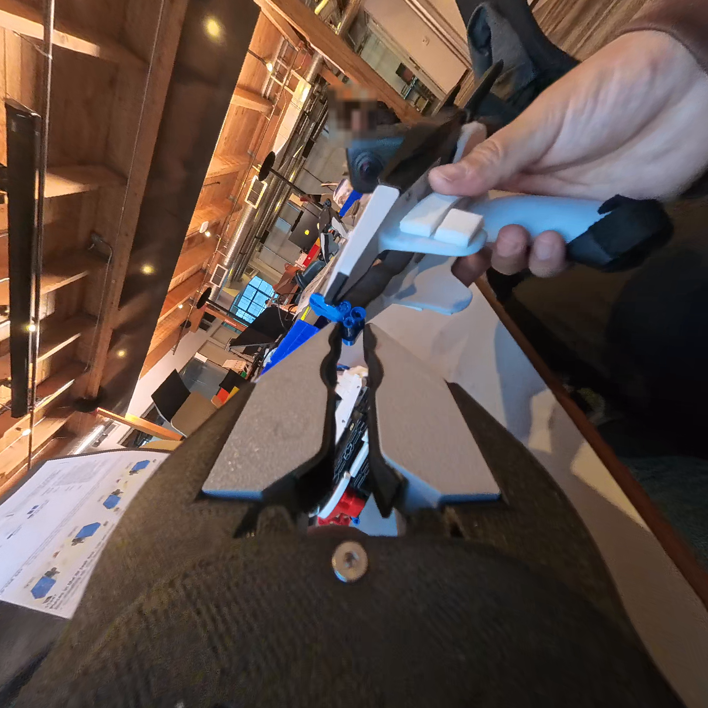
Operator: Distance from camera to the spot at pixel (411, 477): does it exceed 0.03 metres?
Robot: Yep
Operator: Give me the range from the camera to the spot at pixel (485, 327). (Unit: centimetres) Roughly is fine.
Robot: Estimated at 25 centimetres.
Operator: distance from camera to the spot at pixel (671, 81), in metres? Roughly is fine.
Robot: The spot at pixel (671, 81) sits about 0.12 metres away.
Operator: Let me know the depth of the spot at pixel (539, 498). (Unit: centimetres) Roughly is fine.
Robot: 6 centimetres.
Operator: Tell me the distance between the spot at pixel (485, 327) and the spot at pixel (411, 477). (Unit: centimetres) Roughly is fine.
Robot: Close to 21 centimetres.
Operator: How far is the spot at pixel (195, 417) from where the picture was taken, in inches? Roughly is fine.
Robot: About 82 inches from the camera.
